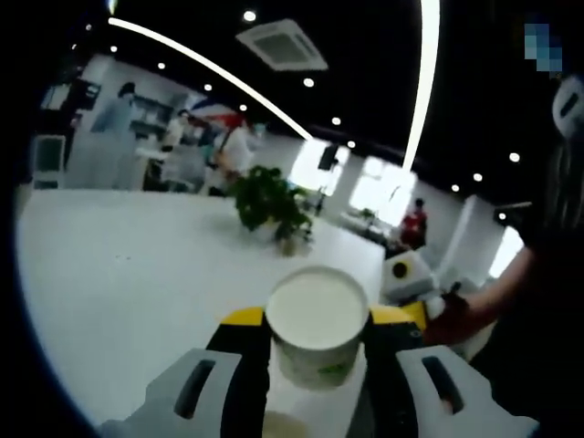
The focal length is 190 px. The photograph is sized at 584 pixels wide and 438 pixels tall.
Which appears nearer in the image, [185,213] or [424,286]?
[424,286]

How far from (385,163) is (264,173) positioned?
494.3 cm

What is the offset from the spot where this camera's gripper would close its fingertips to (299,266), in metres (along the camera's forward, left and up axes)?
(0.617, 0.043, -0.114)

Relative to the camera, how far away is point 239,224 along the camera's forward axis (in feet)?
3.013

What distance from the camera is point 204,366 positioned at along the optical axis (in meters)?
0.052

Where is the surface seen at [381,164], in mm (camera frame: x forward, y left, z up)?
(4962, -1945, 1649)

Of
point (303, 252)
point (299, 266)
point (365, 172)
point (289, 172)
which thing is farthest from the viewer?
point (289, 172)

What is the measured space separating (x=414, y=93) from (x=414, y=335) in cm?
331.2

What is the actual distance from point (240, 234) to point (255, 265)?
254mm

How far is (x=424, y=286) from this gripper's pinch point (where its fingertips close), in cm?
17.8

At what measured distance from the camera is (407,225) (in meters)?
2.978

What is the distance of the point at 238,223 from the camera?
93.6 cm

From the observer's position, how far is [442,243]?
14.192ft

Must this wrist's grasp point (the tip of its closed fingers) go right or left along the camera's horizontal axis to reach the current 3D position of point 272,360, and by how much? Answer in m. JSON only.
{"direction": "left", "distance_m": 0.070}

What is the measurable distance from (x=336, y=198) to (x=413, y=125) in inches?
127.11

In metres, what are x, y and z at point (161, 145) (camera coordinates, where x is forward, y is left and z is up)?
(3.342, 3.587, 1.889)

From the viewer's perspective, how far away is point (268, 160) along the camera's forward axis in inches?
230.34

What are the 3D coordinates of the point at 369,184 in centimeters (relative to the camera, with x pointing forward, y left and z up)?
(508.5, -157.2, 108.1)

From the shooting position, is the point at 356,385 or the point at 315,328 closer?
the point at 315,328

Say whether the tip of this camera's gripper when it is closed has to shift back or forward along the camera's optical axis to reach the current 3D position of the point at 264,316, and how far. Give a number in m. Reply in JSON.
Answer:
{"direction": "back", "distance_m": 0.029}

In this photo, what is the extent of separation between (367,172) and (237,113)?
4272 millimetres

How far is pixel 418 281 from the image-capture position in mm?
219

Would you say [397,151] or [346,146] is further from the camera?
[346,146]

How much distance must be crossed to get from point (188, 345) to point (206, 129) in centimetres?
556.4

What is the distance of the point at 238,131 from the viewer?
136.1cm

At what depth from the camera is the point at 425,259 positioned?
23.6cm

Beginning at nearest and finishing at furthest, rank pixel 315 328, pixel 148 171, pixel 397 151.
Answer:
pixel 315 328 → pixel 148 171 → pixel 397 151
